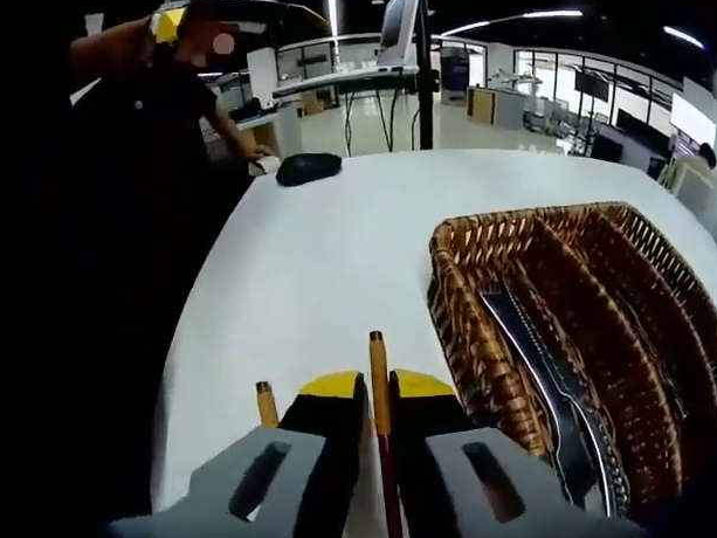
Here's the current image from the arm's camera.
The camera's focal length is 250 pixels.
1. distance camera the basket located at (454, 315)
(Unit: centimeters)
11.4
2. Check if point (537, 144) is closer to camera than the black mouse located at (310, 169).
no
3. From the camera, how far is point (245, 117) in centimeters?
157.2
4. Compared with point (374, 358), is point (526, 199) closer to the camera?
no
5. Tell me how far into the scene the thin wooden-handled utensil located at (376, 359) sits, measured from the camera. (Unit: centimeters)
12.1
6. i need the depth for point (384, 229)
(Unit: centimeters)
23.1
